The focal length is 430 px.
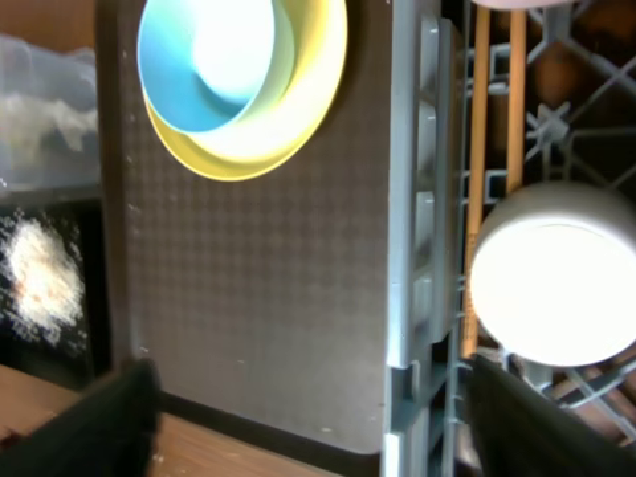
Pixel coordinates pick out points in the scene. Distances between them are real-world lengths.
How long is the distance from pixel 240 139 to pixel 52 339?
36.0 cm

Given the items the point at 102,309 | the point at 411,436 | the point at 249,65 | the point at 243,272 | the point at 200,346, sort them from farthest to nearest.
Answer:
the point at 102,309 → the point at 200,346 → the point at 243,272 → the point at 249,65 → the point at 411,436

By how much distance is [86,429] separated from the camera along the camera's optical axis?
0.065 meters

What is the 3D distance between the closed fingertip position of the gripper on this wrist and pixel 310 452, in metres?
0.269

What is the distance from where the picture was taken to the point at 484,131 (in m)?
0.237

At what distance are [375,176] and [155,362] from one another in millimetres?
281

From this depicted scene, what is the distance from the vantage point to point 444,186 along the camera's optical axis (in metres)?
0.217

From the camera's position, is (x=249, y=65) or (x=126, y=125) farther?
(x=126, y=125)

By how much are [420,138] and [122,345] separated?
358mm

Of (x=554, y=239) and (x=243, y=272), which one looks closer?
(x=554, y=239)

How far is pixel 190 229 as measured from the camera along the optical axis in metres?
0.369

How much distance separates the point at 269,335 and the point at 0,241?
0.406m

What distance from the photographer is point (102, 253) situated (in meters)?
0.407

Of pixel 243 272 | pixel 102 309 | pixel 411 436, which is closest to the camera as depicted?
pixel 411 436

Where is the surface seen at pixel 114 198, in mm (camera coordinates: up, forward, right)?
(38, 399, -192)

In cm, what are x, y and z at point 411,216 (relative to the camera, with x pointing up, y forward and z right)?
(0.9, 18.4, 4.0)

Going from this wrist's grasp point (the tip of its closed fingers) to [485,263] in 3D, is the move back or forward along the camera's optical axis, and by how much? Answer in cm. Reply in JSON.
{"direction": "forward", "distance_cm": 6.5}

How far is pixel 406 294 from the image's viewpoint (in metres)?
0.186

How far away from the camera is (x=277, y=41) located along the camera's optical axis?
0.269 meters

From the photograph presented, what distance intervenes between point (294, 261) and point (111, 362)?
0.234m

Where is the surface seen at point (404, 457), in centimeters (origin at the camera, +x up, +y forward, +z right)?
(-10.1, 19.9, 4.0)

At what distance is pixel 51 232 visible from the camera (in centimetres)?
46.6

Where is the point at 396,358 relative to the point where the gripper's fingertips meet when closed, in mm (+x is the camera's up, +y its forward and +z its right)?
(-18, 96, 38)

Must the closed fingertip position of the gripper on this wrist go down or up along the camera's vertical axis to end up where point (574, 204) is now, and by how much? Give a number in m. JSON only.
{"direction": "up", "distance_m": 0.047}

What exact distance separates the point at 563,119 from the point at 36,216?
514 millimetres

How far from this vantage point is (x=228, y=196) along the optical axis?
1.136ft
